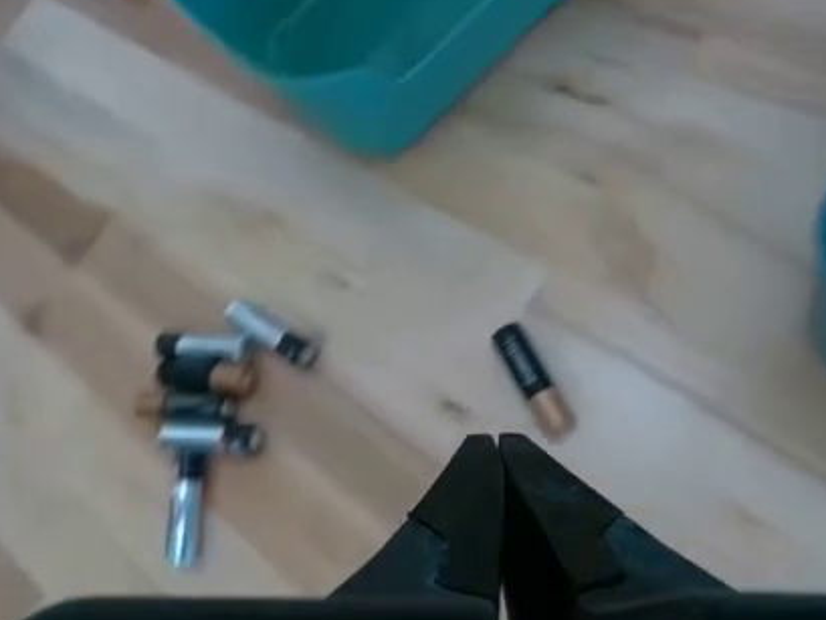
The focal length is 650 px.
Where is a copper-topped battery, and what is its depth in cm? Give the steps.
Location: (554, 419)
Opposite edges: (505, 328), (563, 434)
Apparent size = sqrt((563 - 505)^2 + (434 - 328)^2) = 121 px
Actual size ≈ 5.0 cm
Distance = focal length * actual size / apparent size = 650 * 5.0 / 121 = 26.9 cm
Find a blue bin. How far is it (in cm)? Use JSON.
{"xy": [340, 39], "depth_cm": 35.0}
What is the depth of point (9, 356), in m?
0.364
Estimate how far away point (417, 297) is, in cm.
30.0
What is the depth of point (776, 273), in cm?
25.7
